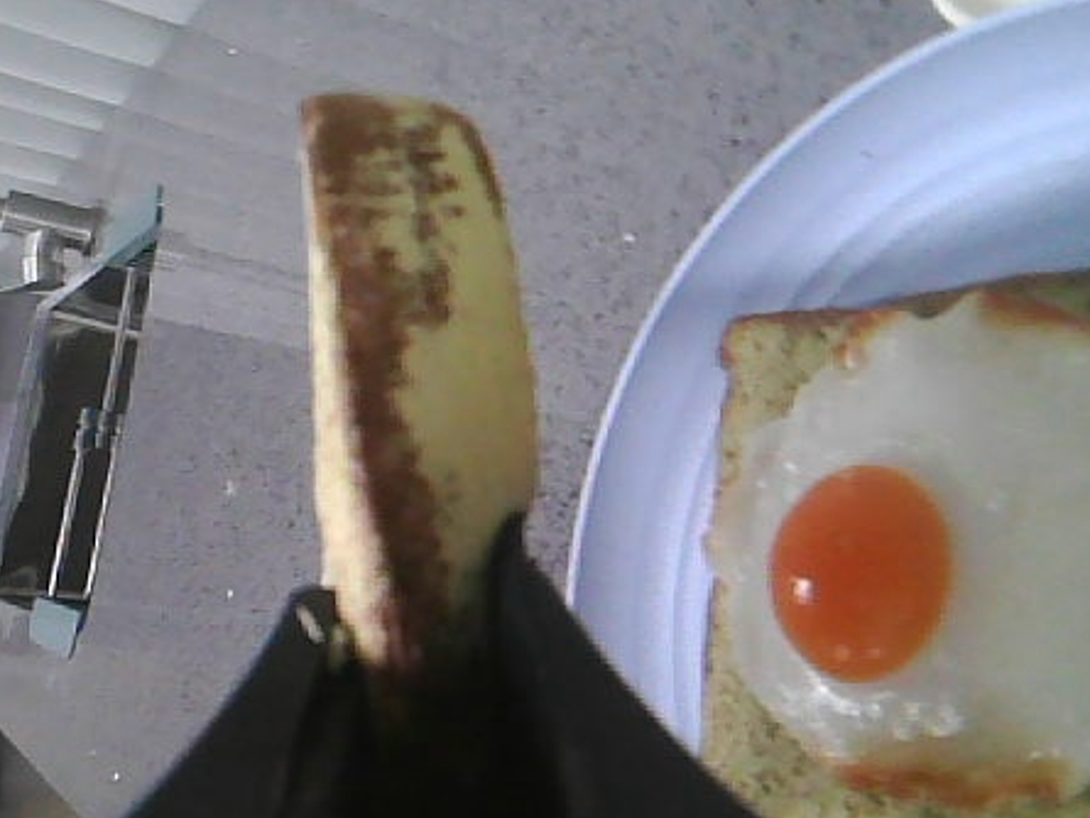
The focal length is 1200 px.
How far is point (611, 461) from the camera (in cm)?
30.2
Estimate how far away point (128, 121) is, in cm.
116.7
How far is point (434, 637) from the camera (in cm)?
9.8
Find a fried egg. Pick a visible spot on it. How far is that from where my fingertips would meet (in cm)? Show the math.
Where the fingertips would meet: at (432, 672), depth ≈ 11.7 cm
Fried egg: at (951, 542), depth ≈ 19.9 cm
Forward = object depth − fingertip depth = 19.9 − 11.7 = 8.2 cm
Right of the fingertips ≈ 8.7 cm
Down from the fingertips ≈ 0.1 cm
Straight-line distance = √(forward² + right² + down²) = √(8.2² + 8.7² + 0.1²) = 12.0 cm
